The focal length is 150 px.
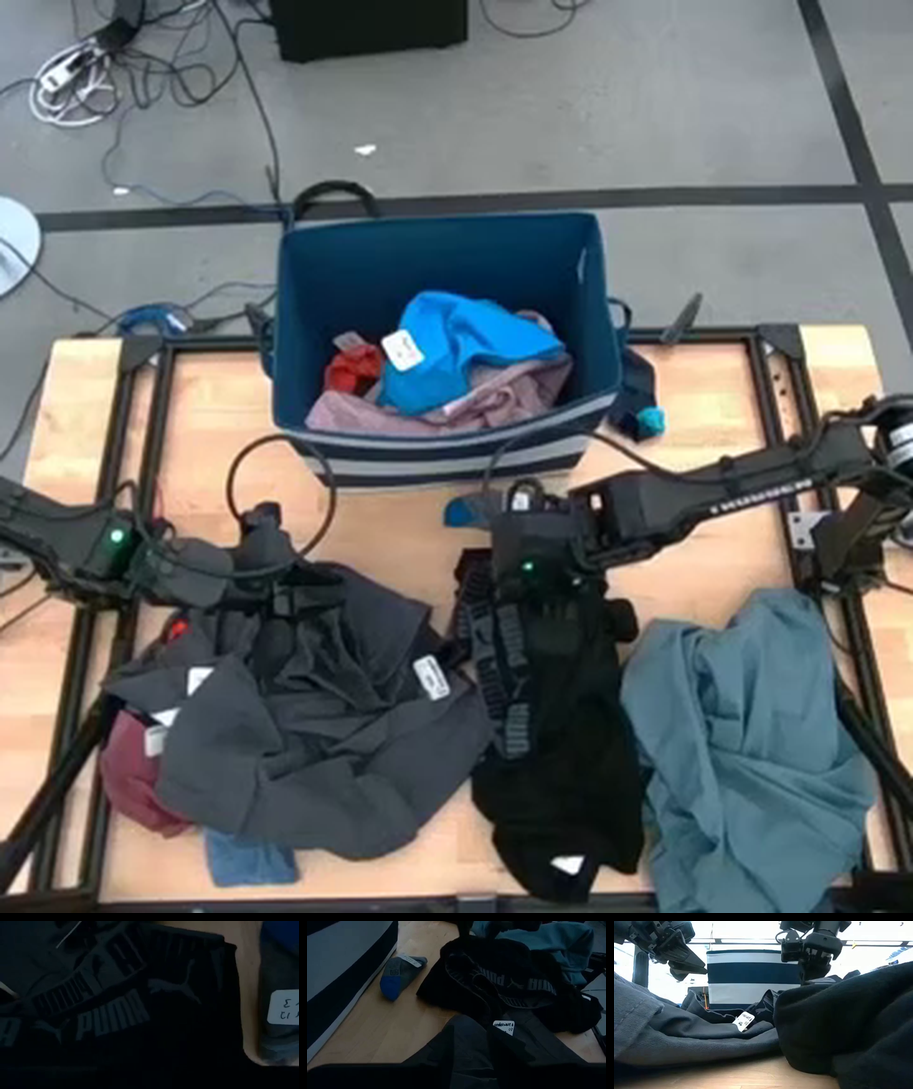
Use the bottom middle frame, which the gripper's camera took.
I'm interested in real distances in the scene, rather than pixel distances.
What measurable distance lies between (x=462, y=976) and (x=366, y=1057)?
8.15 inches

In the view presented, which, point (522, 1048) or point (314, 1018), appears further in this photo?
point (314, 1018)

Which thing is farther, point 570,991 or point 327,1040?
point 570,991

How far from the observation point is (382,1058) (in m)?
0.219

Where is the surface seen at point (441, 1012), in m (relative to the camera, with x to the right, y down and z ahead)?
(-0.032, 0.012, 0.295)

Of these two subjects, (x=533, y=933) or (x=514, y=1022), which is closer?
(x=514, y=1022)

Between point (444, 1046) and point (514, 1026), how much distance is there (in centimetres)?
24.8

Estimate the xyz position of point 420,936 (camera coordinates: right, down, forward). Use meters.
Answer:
(-0.116, -0.219, 0.469)

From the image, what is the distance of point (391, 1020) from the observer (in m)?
0.262

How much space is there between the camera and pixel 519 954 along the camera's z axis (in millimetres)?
300

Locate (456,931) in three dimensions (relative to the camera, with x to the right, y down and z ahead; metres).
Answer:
(-0.005, -0.270, 0.544)

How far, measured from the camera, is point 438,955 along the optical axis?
0.422 m

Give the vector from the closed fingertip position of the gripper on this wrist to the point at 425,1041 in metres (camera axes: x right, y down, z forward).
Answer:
(-0.063, 0.038, 0.140)

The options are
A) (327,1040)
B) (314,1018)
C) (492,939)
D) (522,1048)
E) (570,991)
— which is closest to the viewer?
(522,1048)

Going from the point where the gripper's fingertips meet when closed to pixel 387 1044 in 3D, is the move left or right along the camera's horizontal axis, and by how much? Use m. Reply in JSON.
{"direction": "left", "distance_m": 0.119}

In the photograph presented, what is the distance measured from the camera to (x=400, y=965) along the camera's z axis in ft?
0.959

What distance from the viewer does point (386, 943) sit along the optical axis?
1.028 ft

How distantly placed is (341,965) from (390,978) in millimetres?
88

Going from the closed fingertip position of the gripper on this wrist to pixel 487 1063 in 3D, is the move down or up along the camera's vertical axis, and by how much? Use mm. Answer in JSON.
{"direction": "down", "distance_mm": 58}

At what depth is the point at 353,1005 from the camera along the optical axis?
26.0cm

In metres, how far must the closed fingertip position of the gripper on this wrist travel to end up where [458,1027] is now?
0.113

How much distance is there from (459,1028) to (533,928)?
19.9 cm

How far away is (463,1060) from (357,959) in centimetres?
21.4

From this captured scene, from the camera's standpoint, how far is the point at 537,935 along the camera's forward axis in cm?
37.8

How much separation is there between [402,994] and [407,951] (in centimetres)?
16.3

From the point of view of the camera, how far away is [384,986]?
27.1 centimetres

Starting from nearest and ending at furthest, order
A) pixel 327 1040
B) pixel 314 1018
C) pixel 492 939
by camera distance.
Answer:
1. pixel 314 1018
2. pixel 327 1040
3. pixel 492 939
